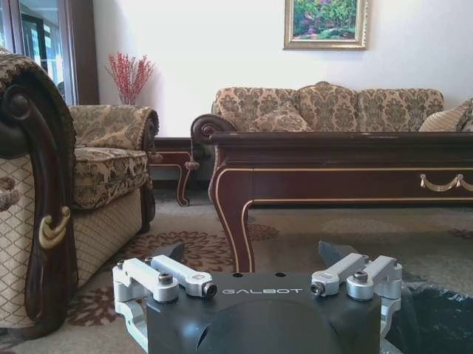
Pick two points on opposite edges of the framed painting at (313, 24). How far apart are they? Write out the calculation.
Physical size ~ 77.0 cm
Endpoints: (285, 24), (366, 24)
Size in pixels = 366 - 285 = 81 px
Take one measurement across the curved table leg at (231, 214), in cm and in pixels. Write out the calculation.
Physical size ~ 27.5 cm
Endpoints: (230, 169), (233, 259)
Size in pixels = sqrt((233 - 230)**2 + (259 - 169)**2) = 90 px
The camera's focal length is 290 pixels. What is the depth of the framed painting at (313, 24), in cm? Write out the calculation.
Distance = focal length * physical size / size in pixels = 290 * 77.0 / 81 = 275.7 cm
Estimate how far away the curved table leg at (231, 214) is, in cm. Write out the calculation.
Distance = focal length * physical size / size in pixels = 290 * 27.5 / 90 = 88.6 cm
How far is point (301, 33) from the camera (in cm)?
275.5
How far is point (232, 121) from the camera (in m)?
2.086
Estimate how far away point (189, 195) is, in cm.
251.0
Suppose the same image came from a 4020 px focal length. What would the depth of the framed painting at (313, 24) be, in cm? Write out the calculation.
Distance = focal length * physical size / size in pixels = 4020 * 77.0 / 81 = 3821.5 cm
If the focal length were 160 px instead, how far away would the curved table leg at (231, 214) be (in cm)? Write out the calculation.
Distance = focal length * physical size / size in pixels = 160 * 27.5 / 90 = 48.9 cm
